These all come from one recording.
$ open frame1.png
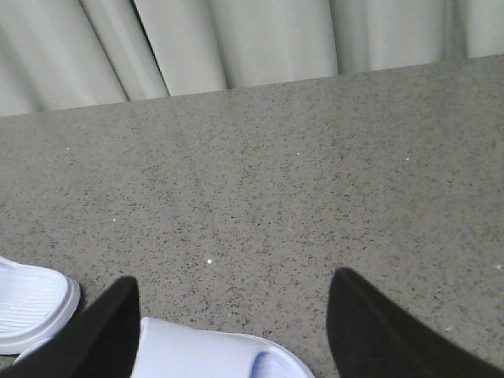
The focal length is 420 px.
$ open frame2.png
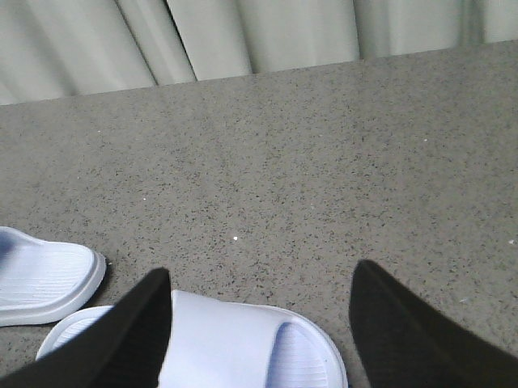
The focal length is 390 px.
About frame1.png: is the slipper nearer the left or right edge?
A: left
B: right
A: left
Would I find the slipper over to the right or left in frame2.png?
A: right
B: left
B: left
